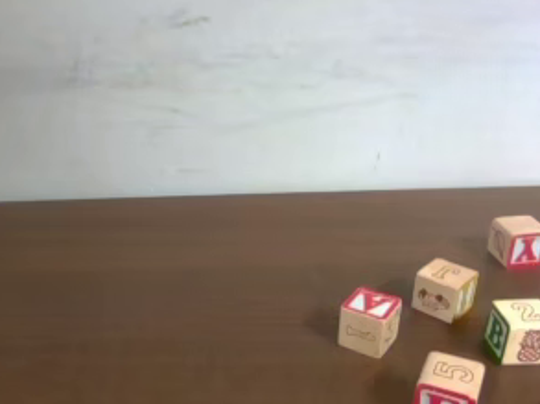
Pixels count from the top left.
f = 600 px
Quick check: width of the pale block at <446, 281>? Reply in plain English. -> To fit around the pale block at <446, 281>, the fingers should spread 3.9 cm.
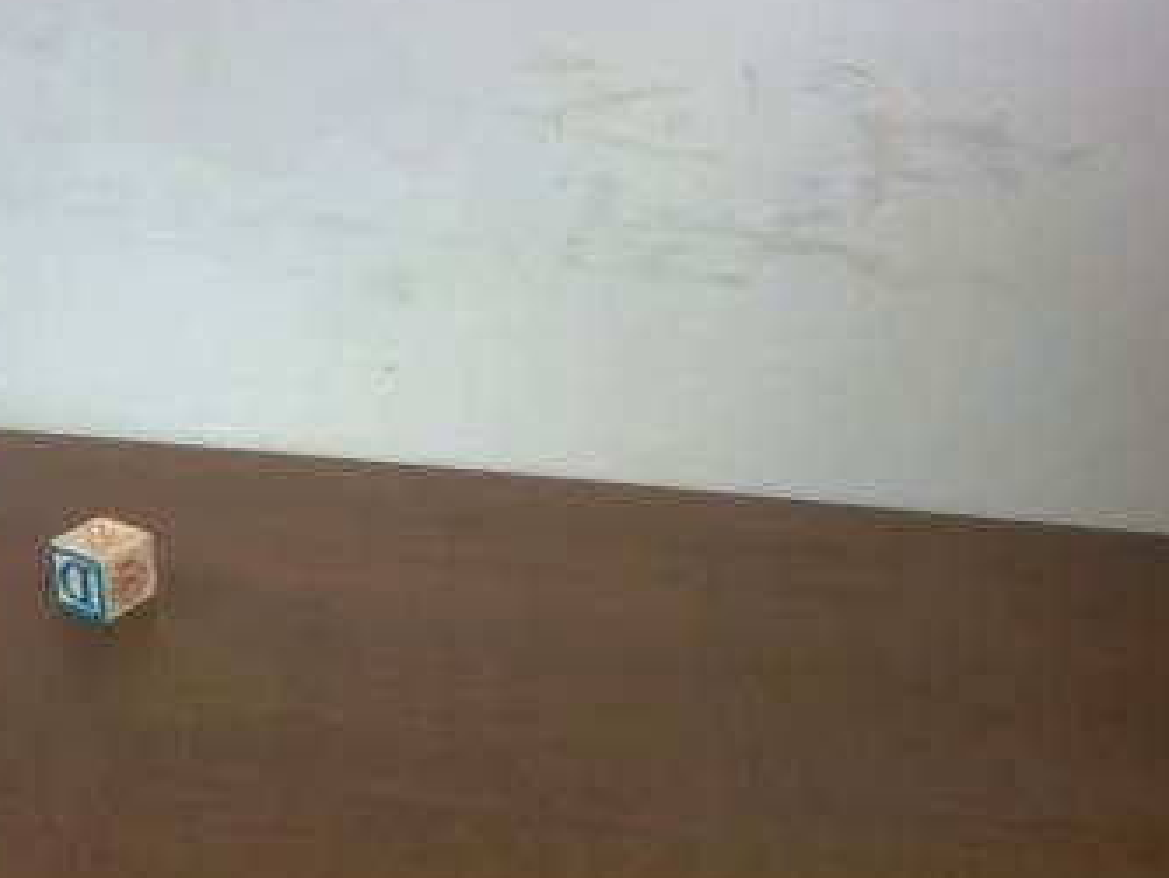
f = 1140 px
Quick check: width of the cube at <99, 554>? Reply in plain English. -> To fit around the cube at <99, 554>, the fingers should spread 4.0 cm.
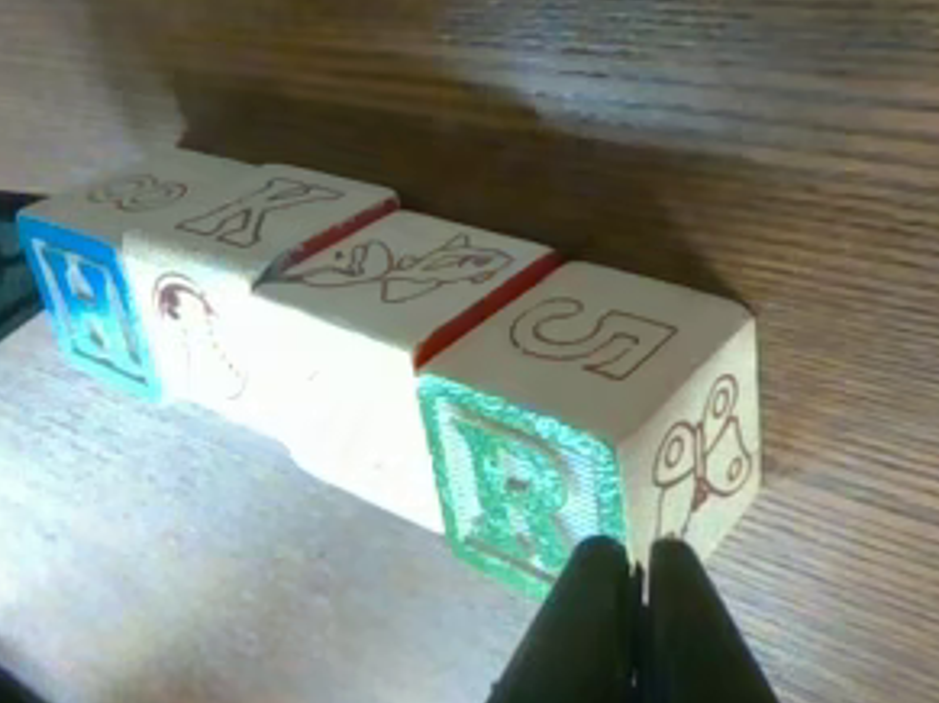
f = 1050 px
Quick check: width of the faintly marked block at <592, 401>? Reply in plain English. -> To fit around the faintly marked block at <592, 401>, the fingers should spread 4.0 cm.
